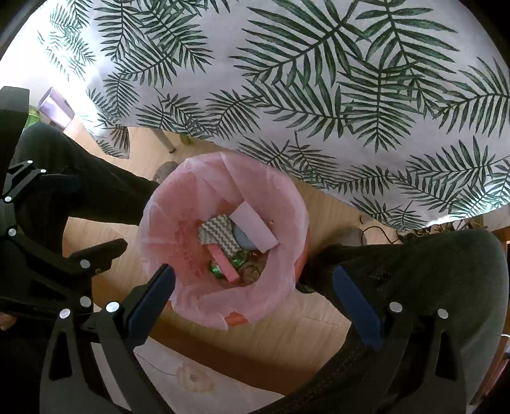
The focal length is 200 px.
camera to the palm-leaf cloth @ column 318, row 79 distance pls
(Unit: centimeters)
The camera is 13.2 centimeters from the palm-leaf cloth @ column 318, row 79.
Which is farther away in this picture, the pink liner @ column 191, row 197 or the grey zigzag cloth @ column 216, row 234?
The grey zigzag cloth is farther.
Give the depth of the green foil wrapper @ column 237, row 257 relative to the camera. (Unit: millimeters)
Approximately 509 millimeters.
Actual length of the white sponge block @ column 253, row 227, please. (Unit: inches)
That's around 5.1 inches.
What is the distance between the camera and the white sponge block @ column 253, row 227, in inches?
It's 18.9 inches away.
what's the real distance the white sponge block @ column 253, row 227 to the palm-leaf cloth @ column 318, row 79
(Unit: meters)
Around 0.382 meters, point to point.
